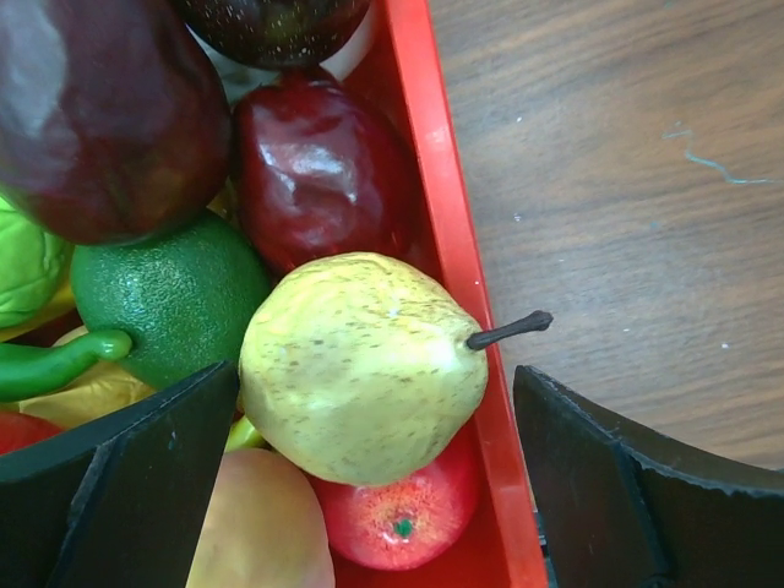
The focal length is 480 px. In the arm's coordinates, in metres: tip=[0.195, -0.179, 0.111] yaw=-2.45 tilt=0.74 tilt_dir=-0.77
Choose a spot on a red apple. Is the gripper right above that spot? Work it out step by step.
Red apple: pixel (398, 526)
Spot straight below the gripper: (373, 376)
Error right in the image ≈ 0.006 m
Error up in the image ≈ -0.065 m
Image right, in the arm's axes = (cos(yaw), sin(yaw)) = (cos(-2.45), sin(-2.45)) = (-0.770, -0.638)
Image up, in the arm's axes = (-sin(yaw), cos(yaw)) = (0.638, -0.770)
Move = error right × image right + error up × image up = 0.006 × (-0.770, -0.638) + (-0.065) × (0.638, -0.770) = (-0.046, 0.046) m
New position = tip + move = (0.195, -0.179) + (-0.046, 0.046) = (0.149, -0.133) m
Distance to move = √((-0.046)² + 0.046²) = 0.065 m
Lined up (within 0.02 m)? 0.065 ≥ 0.02, so no
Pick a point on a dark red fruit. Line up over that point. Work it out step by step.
Dark red fruit: pixel (325, 177)
Spot straight below the gripper: (373, 376)
Error right in the image ≈ -0.019 m
Error up in the image ≈ 0.064 m
Image right, in the arm's axes = (cos(yaw), sin(yaw)) = (cos(-2.45), sin(-2.45)) = (-0.770, -0.638)
Image up, in the arm's axes = (-sin(yaw), cos(yaw)) = (0.638, -0.770)
Move = error right × image right + error up × image up = -0.019 × (-0.770, -0.638) + 0.064 × (0.638, -0.770) = (0.055, -0.037) m
New position = tip + move = (0.195, -0.179) + (0.055, -0.037) = (0.250, -0.216) m
Distance to move = √(0.055² + (-0.037)²) = 0.066 m
Lined up before moving (within 0.02 m)? 0.066 ≥ 0.02, so no
